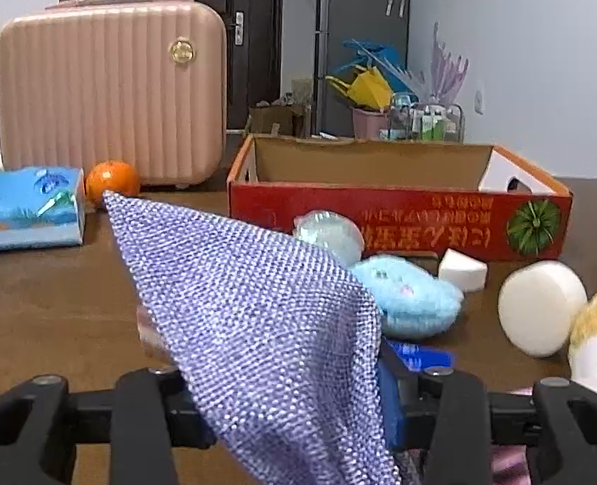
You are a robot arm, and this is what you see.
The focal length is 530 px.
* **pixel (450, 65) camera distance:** 233.8 centimeters
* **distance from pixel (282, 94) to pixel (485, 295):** 471.8 centimeters
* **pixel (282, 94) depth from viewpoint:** 490.9 centimeters
